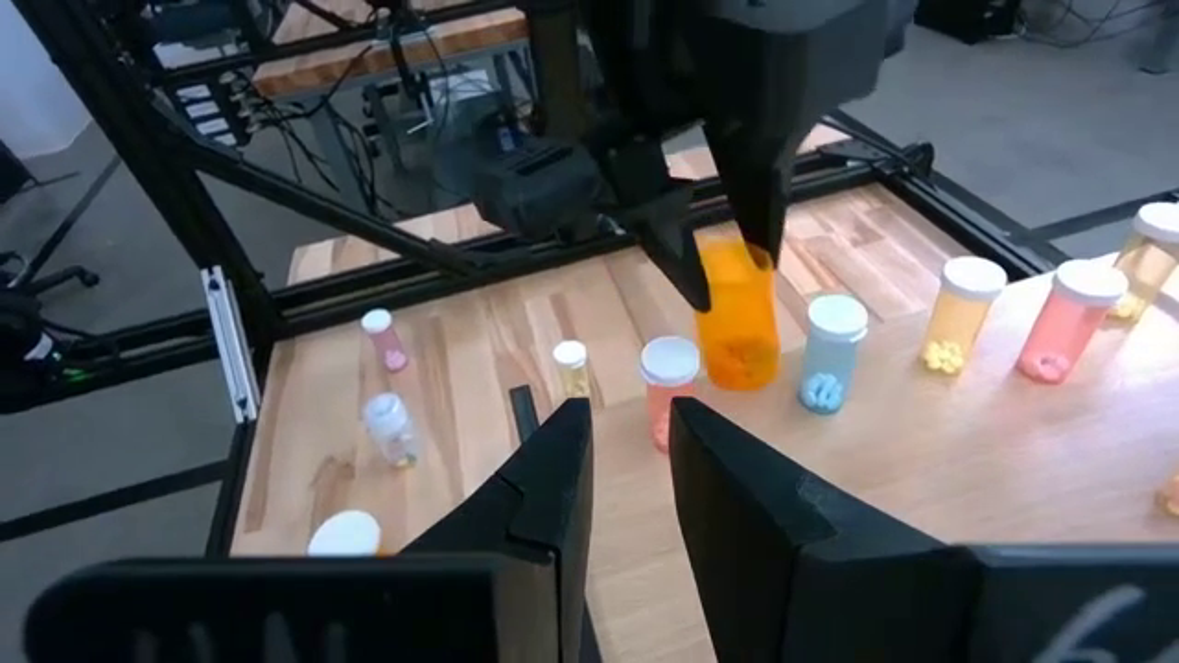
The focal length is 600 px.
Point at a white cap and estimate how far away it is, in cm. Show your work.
Position in the image: (669, 361)
Opposite edges: (642, 361), (699, 361)
Span in pixels = 699 - 642 = 57 px
Real span ≈ 2.5 cm
Distance from the camera = focal length × real span / span in pixels = 600 × 2.5 / 57 = 26.3 cm
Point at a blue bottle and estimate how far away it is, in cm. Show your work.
Position in the image: (837, 314)
Opposite edges: (805, 351), (854, 357)
Span in pixels = √((854 - 805)² + (357 - 351)²) = 49 px
Real span ≈ 2.2 cm
Distance from the camera = focal length × real span / span in pixels = 600 × 2.2 / 49 = 26.9 cm
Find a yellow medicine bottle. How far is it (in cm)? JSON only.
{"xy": [971, 275], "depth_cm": 28.5}
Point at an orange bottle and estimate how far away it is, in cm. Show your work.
Position in the image: (734, 328)
Opposite edges: (696, 318), (773, 310)
Span in pixels = √((773 - 696)² + (318 - 310)²) = 77 px
Real span ≈ 3.6 cm
Distance from the camera = focal length × real span / span in pixels = 600 × 3.6 / 77 = 28.1 cm
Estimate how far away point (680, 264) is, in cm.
25.1
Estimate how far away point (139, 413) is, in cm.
189.9
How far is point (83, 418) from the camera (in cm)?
192.3
